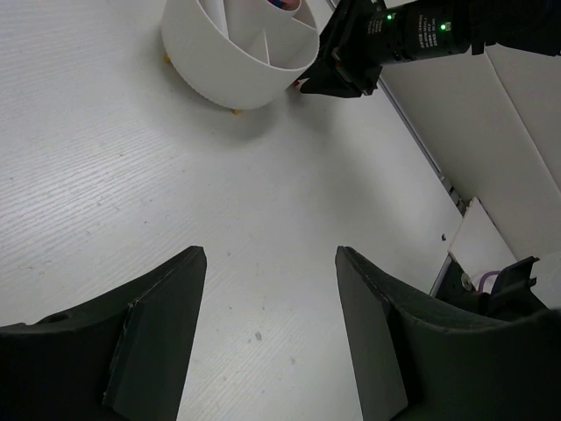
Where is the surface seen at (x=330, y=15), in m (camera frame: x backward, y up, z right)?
(-0.579, 0.340, 0.080)

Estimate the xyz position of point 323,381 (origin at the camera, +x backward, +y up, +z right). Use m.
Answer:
(-0.352, -0.172, 0.041)

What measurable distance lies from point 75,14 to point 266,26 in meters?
0.17

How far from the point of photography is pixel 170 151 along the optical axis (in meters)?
0.33

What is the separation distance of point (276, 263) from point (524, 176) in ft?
1.73

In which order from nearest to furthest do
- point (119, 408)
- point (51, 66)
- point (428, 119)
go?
1. point (119, 408)
2. point (51, 66)
3. point (428, 119)

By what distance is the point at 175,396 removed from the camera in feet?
0.36

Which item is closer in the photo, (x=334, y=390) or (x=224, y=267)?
(x=224, y=267)

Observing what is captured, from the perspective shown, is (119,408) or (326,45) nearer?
(119,408)

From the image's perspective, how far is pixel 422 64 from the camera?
0.62m

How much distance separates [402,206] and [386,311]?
0.48m

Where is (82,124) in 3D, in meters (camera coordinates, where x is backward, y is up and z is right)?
(-0.288, 0.077, -0.170)

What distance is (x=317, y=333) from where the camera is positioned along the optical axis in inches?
14.44

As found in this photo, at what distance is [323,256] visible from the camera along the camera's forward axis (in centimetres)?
40.4

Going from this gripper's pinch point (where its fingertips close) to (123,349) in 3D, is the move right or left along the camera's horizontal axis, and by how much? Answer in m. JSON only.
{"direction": "left", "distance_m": 0.029}

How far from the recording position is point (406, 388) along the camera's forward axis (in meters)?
0.07

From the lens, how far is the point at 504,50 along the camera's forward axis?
537 millimetres

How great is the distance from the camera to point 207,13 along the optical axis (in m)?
0.30

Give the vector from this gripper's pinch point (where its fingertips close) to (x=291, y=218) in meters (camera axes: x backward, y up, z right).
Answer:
(-0.243, 0.012, 0.015)

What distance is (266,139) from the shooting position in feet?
1.33

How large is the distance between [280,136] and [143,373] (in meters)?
0.37

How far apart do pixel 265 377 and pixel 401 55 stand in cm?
35.1

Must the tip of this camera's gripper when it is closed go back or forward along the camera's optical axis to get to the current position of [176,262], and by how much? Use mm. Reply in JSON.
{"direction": "back", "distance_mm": 30}

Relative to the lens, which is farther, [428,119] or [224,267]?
[428,119]

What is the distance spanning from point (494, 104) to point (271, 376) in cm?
57.2

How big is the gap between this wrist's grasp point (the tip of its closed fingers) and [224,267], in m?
0.19

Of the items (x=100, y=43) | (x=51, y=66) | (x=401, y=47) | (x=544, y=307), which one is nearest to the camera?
(x=51, y=66)
